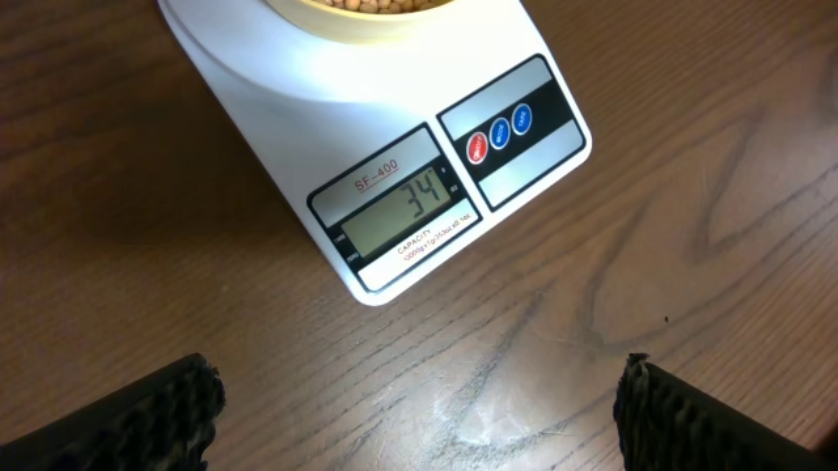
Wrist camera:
Is the scale at (411, 135) within a radius of 6.2 cm around the gripper fingertips? Answer yes or no. No.
